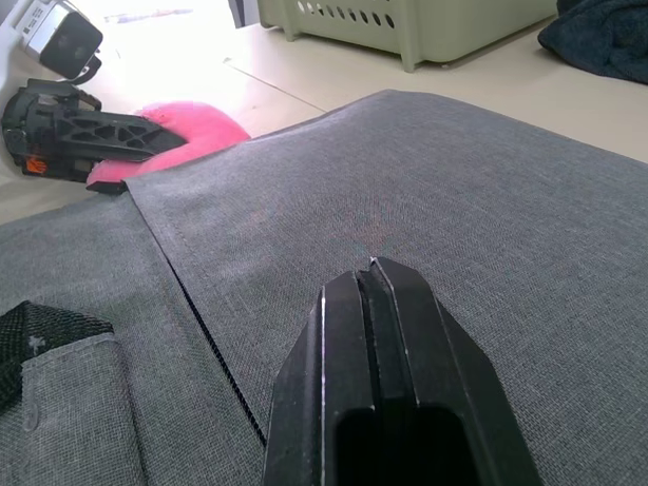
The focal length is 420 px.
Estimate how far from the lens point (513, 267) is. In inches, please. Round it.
That's 5in.

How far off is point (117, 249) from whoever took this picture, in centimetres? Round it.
Its depth is about 15cm.

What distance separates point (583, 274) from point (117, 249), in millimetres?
That's roughly 155mm.

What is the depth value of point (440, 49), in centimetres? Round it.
Around 38cm.

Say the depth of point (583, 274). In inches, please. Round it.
4in.

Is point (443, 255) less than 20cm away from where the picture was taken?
Yes.

